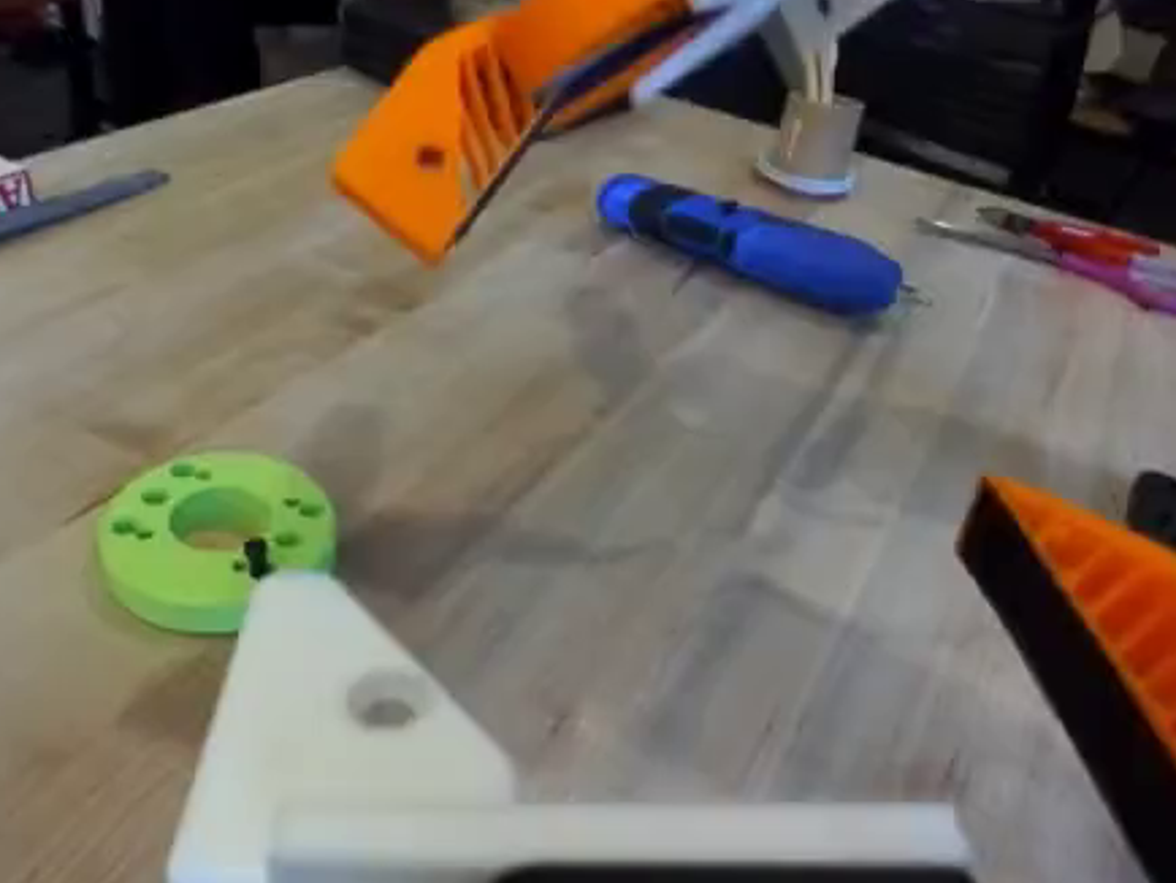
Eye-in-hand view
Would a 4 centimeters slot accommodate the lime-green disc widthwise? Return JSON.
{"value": false}
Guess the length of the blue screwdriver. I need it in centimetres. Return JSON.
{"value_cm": 20.6}
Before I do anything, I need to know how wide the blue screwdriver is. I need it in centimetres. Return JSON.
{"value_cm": 4.2}
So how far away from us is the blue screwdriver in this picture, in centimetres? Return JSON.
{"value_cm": 61.2}
